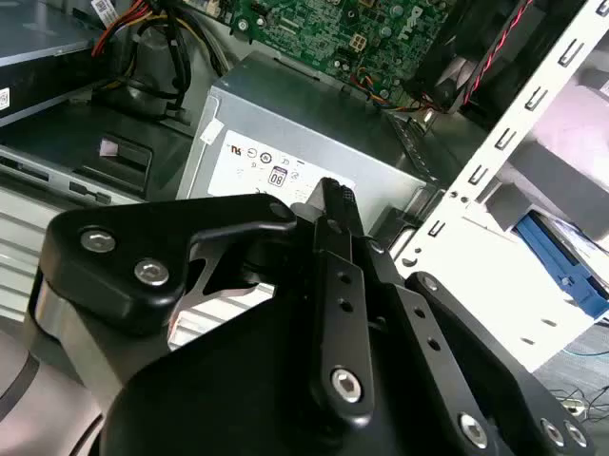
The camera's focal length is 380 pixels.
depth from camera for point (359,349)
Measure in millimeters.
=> About 71 mm from the camera.
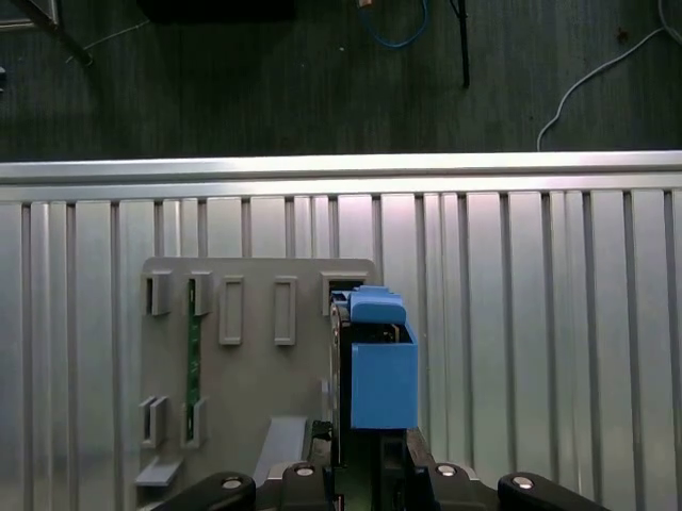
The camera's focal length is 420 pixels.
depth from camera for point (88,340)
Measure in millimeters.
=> About 375 mm from the camera.
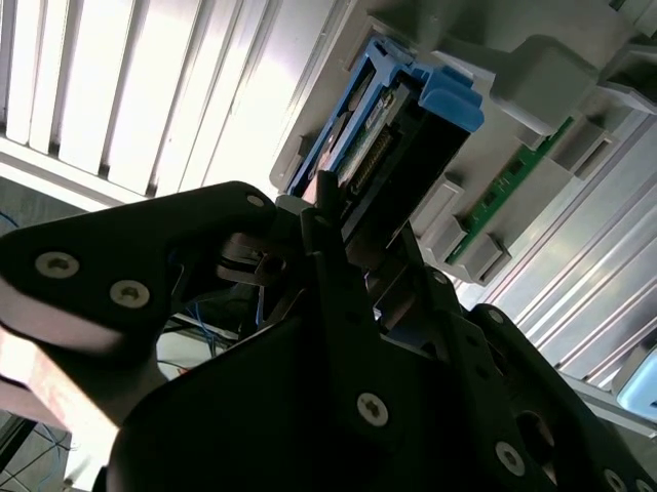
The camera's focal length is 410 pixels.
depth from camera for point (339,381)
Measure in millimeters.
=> About 67 mm from the camera.
